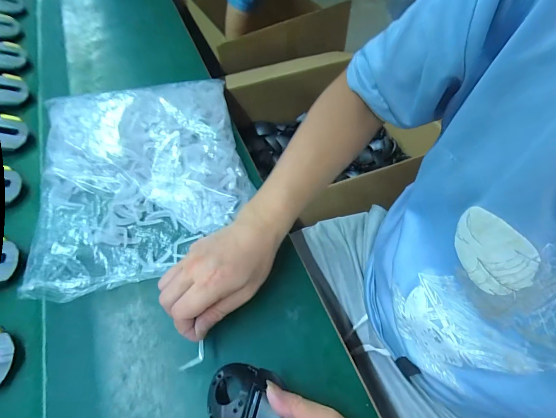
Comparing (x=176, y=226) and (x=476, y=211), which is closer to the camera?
(x=476, y=211)

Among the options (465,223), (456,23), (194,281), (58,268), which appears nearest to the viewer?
(456,23)

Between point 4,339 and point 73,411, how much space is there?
11.6 centimetres

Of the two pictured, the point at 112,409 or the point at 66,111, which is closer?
the point at 112,409

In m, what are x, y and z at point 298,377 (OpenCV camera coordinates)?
(0.021, 0.177, 0.327)

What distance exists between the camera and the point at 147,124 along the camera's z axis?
489 millimetres

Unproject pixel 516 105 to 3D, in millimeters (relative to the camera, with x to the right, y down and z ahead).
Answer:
(167, -72, 215)

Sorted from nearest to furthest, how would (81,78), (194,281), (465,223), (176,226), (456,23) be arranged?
(456,23)
(465,223)
(194,281)
(176,226)
(81,78)

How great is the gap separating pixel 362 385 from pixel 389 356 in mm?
111

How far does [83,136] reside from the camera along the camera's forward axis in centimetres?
46.5

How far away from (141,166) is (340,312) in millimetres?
366

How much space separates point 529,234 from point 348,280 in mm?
272

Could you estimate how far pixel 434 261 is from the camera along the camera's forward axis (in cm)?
32.4

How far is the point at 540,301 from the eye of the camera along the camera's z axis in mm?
240

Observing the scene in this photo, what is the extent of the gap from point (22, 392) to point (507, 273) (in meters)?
0.48

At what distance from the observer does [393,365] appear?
409 millimetres

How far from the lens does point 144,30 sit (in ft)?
2.29

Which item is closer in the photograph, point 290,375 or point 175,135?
point 290,375

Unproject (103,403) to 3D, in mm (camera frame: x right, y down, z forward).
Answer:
(-176, 196, 316)

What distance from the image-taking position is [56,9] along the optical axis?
796 millimetres

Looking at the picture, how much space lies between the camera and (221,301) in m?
0.31

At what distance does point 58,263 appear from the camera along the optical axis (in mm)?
362

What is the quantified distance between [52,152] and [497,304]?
59.6 centimetres
